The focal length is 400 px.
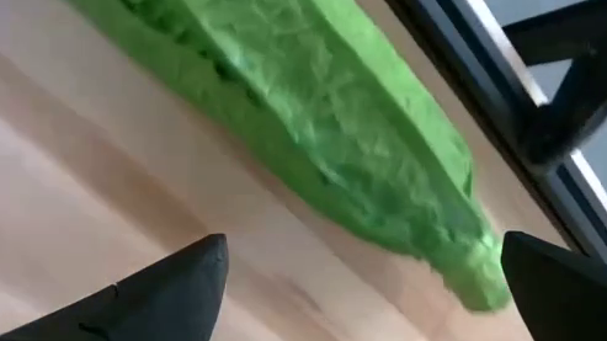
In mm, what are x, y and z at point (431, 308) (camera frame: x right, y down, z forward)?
(69, 74, 209)

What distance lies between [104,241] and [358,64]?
11.8 cm

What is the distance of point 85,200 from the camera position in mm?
156

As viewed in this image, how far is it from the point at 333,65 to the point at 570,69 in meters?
0.143

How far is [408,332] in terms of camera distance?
0.205m

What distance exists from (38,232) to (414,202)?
0.449ft

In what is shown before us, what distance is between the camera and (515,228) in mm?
221

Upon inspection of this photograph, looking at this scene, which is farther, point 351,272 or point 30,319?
point 351,272

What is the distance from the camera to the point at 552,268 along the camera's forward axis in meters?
0.081

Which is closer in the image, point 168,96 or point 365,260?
point 168,96

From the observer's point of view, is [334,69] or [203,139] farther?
[203,139]

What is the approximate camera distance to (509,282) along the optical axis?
0.100 meters

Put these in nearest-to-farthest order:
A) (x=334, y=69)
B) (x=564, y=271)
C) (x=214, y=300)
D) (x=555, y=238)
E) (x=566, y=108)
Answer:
(x=564, y=271)
(x=214, y=300)
(x=334, y=69)
(x=566, y=108)
(x=555, y=238)

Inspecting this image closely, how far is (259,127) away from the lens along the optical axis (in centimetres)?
14.0

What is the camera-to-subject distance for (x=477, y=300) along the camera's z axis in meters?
0.154

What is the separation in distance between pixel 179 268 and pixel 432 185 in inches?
3.36

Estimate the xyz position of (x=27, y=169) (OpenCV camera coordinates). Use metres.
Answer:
(-0.099, 0.000, 0.150)

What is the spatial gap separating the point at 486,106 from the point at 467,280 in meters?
0.081

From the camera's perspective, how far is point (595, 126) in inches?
6.52

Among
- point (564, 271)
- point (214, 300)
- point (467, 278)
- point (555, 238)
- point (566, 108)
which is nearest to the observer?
point (564, 271)

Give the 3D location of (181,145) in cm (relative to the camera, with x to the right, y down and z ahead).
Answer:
(-4.8, -1.0, 16.5)

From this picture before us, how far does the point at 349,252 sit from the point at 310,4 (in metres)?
0.119

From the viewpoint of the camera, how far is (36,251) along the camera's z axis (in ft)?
0.501
